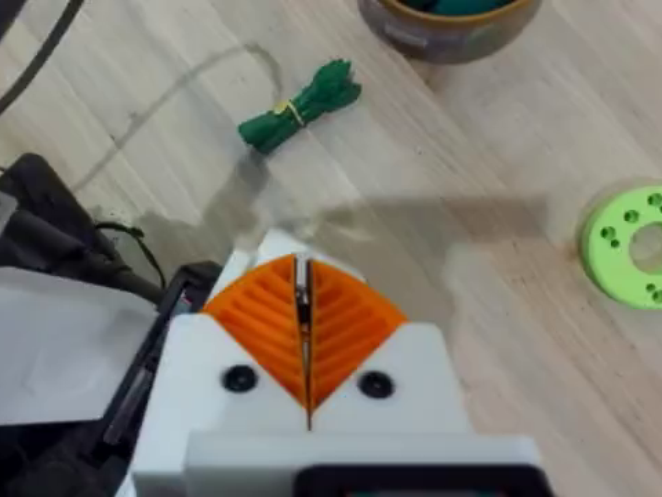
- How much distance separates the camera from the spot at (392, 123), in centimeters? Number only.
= 39.9
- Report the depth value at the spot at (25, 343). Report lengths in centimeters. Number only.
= 17.5
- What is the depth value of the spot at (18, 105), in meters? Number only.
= 0.422
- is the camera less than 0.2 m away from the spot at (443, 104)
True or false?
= false
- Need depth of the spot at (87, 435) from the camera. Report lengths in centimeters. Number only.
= 22.4
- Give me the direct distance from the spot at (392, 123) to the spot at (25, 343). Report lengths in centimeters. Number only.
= 30.5
